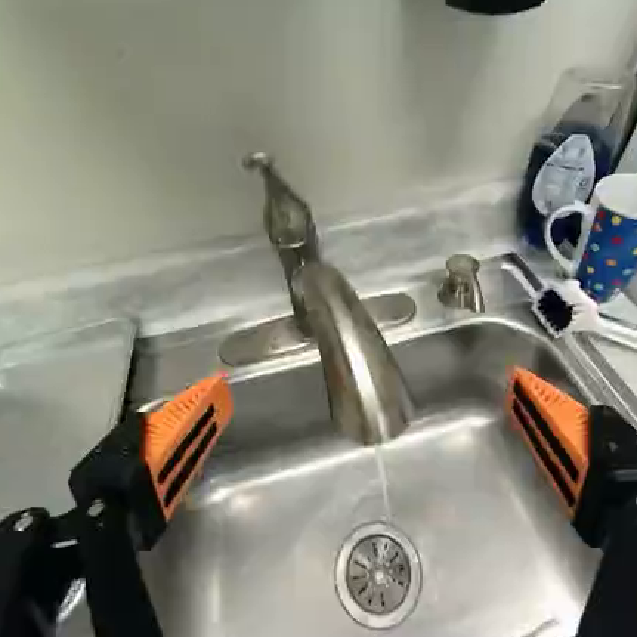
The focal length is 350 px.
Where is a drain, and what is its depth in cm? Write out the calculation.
Position in the image: (380, 574)
Endpoints: (336, 575), (420, 575)
Span in the image = 420 - 336 = 84 px
Physical span: about 11.2 cm
Distance = focal length * physical span / span in the image = 350 * 11.2 / 84 = 46.7 cm
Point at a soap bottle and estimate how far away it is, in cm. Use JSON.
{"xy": [565, 166], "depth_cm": 41.5}
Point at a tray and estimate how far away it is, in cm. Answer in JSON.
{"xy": [25, 429], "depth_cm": 39.7}
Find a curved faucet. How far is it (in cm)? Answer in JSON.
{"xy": [359, 356], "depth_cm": 20.8}
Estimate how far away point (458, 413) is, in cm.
56.1
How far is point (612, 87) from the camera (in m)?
0.35
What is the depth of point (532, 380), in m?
0.16
